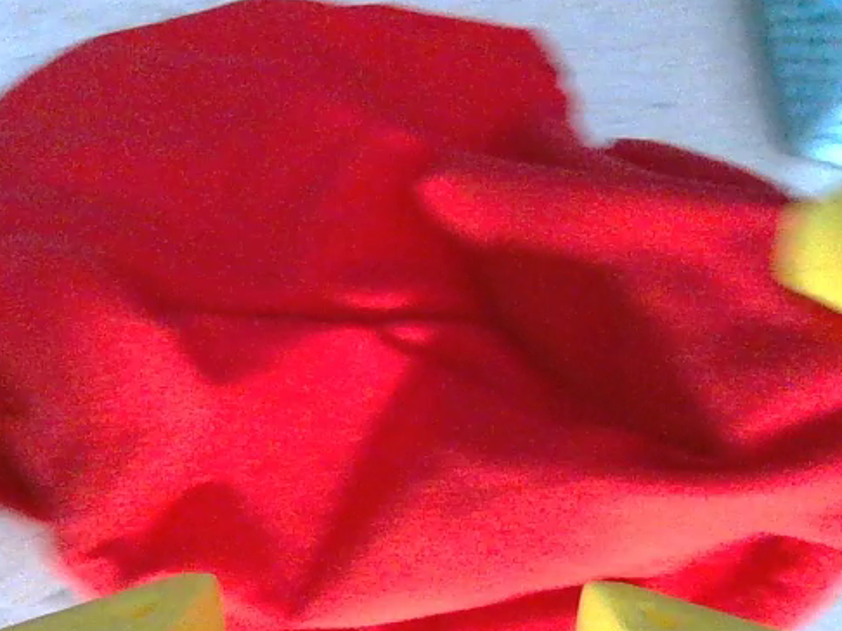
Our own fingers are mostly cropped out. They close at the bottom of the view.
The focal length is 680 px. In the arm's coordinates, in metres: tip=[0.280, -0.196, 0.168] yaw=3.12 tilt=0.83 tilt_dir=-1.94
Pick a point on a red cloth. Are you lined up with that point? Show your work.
Red cloth: at (304, 318)
Where the gripper would land if it went straight down: (265, 592)
Gap right in the image ≈ 0.004 m
Gap up in the image ≈ 0.078 m
Image right, in the arm's axes = (cos(yaw), sin(yaw)) = (cos(3.12), sin(3.12)) = (-1.000, 0.022)
Image up, in the arm's axes = (-sin(yaw), cos(yaw)) = (-0.022, -1.000)
Move = gap right · image right + gap up · image up = 0.004 · (-1.000, 0.022) + 0.078 · (-0.022, -1.000) = (-0.006, -0.078) m
Target = tip + move = (0.280, -0.196) + (-0.006, -0.078) = (0.274, -0.274) m
Length of the move = √((-0.006)² + (-0.078)²) = 0.078 m
Lined up (within 0.02 m)? 0.078 ≥ 0.02, so no
